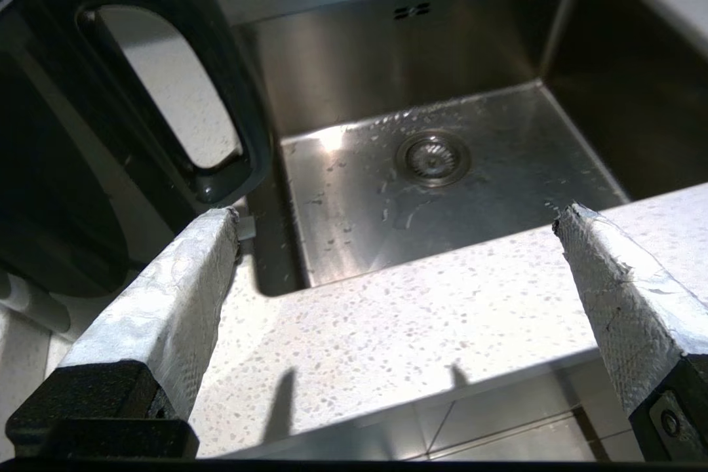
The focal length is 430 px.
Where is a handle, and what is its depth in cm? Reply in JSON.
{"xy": [221, 184], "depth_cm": 26.5}
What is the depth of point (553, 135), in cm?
67.8
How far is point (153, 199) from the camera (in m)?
0.234
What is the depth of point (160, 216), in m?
0.244
